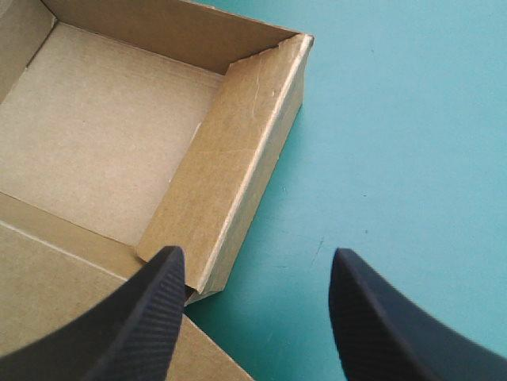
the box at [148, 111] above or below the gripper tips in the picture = above
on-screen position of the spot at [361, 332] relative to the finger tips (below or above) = below
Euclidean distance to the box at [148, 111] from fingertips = 0.274 metres
